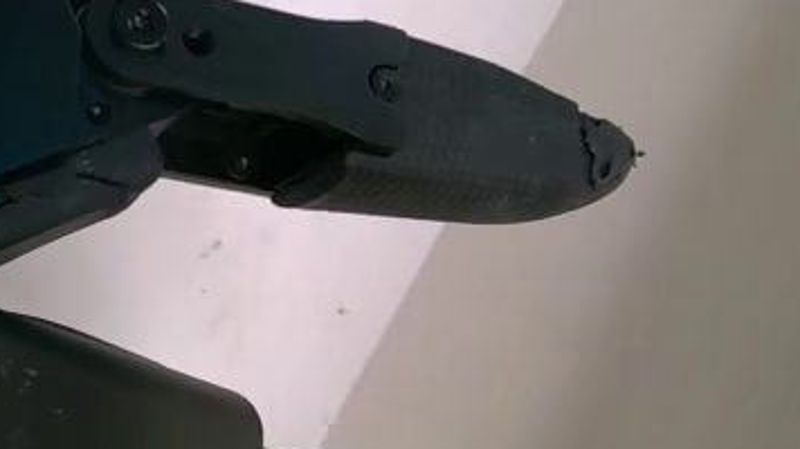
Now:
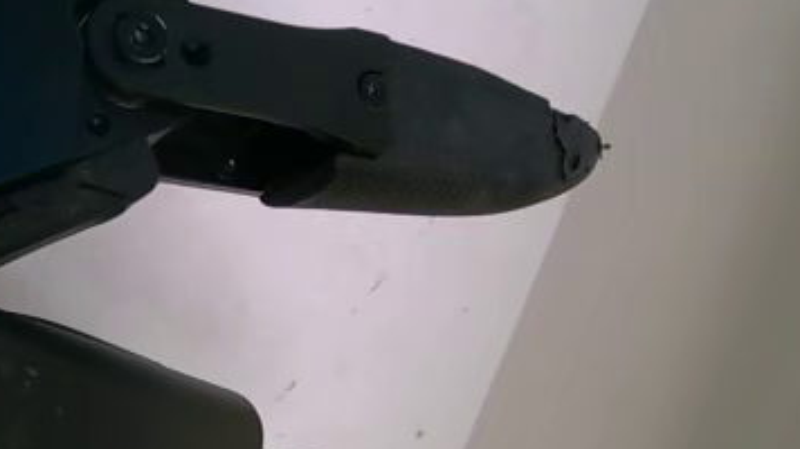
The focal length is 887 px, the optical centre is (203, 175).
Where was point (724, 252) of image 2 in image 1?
[645, 166]
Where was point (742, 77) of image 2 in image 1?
[685, 0]
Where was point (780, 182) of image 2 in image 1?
[707, 105]
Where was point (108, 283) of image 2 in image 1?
hidden
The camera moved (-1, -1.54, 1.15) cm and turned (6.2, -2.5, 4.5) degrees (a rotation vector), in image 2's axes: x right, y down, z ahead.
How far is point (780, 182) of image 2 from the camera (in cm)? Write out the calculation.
Same point in image 1: (707, 105)
Lens distortion: too large to triangulate
Depth ≈ 52.2 cm
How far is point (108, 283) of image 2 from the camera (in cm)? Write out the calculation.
Same point in image 1: hidden, so can't triangulate
Depth ≈ 23.5 cm
